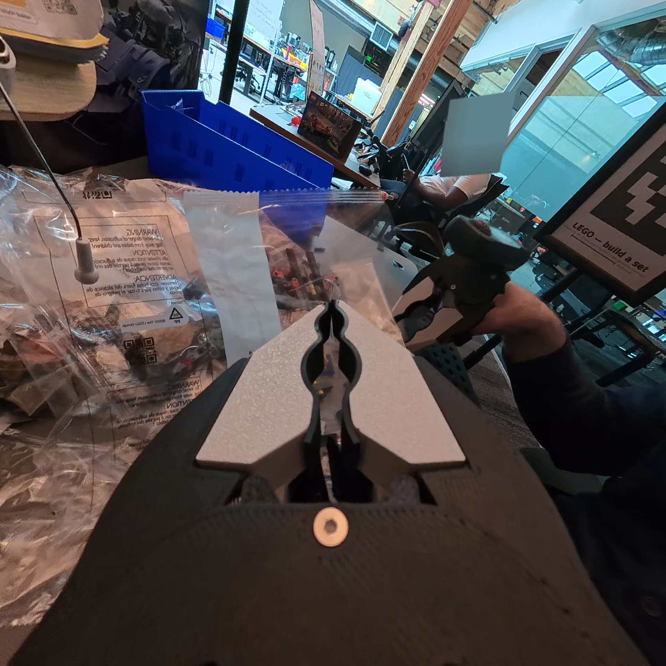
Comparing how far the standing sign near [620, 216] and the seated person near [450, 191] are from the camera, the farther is the seated person.
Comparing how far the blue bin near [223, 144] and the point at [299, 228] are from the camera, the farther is the blue bin near [223, 144].
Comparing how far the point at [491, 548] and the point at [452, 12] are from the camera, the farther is the point at [452, 12].
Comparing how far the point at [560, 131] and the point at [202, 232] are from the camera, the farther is the point at [560, 131].
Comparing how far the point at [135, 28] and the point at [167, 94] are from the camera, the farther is the point at [167, 94].
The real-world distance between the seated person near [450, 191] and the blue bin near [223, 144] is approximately 1778 millimeters.
